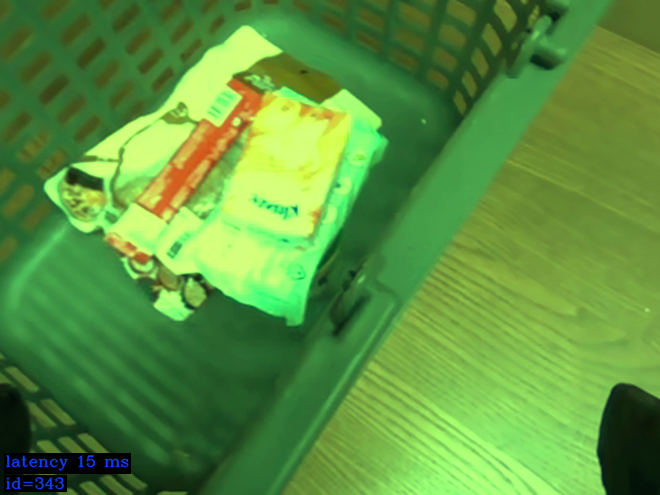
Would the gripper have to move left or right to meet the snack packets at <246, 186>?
left
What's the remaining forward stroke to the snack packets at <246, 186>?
19.3 cm
